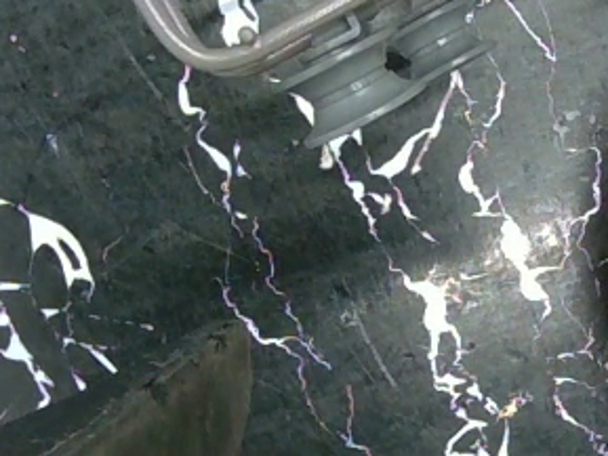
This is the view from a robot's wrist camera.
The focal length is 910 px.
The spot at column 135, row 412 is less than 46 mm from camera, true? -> nope
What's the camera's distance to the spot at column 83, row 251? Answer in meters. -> 0.299 m
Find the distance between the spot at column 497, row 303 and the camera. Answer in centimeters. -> 29.6 cm
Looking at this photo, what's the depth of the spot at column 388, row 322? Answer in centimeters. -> 29.8 cm
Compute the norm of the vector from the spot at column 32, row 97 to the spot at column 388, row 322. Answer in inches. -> 5.0 in
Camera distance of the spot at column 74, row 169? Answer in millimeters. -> 295 mm
